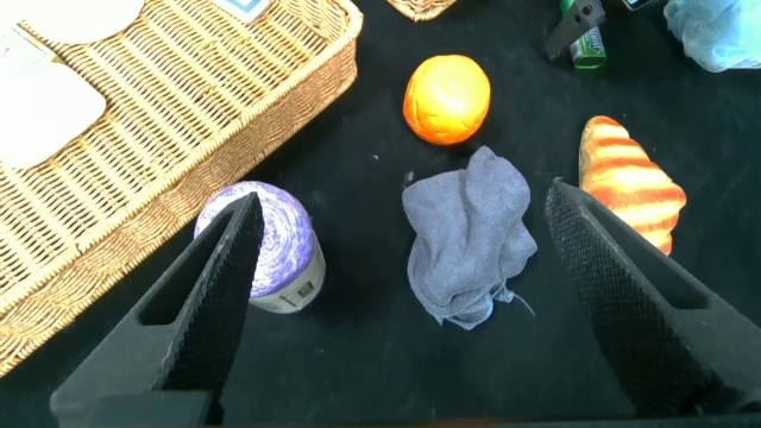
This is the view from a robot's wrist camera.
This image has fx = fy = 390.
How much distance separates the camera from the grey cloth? Approximately 27.9 cm.
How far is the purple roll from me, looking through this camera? Approximately 19.8 cm.
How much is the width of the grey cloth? Approximately 9.5 cm.
